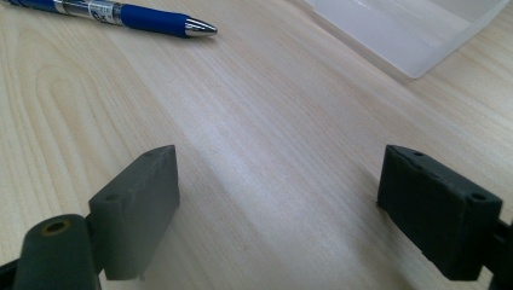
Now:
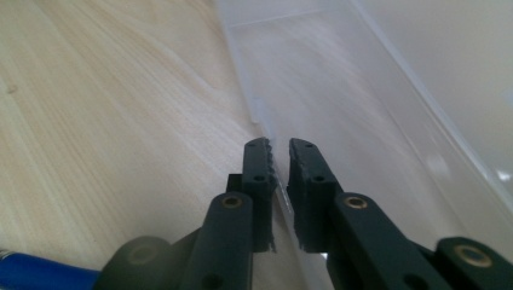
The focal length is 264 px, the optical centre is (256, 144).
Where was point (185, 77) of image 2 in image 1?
out of view
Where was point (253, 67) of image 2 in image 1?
out of view
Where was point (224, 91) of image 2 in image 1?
out of view
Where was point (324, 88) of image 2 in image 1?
out of view
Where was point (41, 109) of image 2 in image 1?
out of view
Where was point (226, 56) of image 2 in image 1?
out of view
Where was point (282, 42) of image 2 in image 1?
out of view
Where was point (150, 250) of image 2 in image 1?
on the gripper
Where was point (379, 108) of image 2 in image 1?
out of view
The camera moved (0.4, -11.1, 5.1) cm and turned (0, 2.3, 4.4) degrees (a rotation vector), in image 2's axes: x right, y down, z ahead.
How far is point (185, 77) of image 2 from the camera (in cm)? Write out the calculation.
Match in image 1: out of view, so can't triangulate
Depth by eye ≈ 14.6 cm
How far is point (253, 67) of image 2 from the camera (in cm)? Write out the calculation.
Match in image 1: out of view, so can't triangulate
Depth by eye ≈ 14.9 cm
